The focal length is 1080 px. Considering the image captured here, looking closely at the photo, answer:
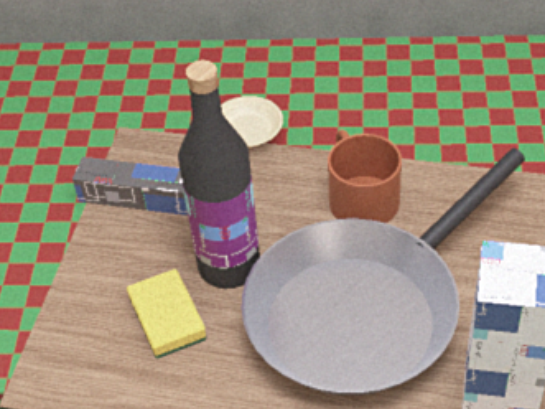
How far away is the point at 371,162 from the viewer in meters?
1.349

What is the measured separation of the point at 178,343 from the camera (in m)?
1.201

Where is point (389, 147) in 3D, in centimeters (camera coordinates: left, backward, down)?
(-14.1, -131.2, -6.9)

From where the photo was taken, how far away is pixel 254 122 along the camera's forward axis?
1448 mm

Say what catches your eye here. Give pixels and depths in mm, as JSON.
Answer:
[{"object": "bowl", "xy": [254, 119], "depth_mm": 1452}, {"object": "box", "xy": [512, 332], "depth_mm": 1001}, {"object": "bottle", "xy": [218, 187], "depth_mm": 1138}, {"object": "pan", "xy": [359, 297], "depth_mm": 1242}]

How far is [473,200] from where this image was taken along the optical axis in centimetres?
126.0

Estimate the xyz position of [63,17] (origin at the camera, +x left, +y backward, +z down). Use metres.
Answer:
(0.318, -1.663, -0.284)

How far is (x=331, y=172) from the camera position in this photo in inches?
50.37

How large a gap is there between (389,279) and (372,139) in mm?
178

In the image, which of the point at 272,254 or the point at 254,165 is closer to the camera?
the point at 272,254

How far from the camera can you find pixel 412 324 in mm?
1212

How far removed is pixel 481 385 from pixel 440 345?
3.51 inches

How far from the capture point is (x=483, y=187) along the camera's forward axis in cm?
126.6

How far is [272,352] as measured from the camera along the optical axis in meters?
1.188

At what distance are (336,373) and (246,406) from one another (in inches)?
4.15

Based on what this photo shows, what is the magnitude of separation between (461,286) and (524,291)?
0.891 ft
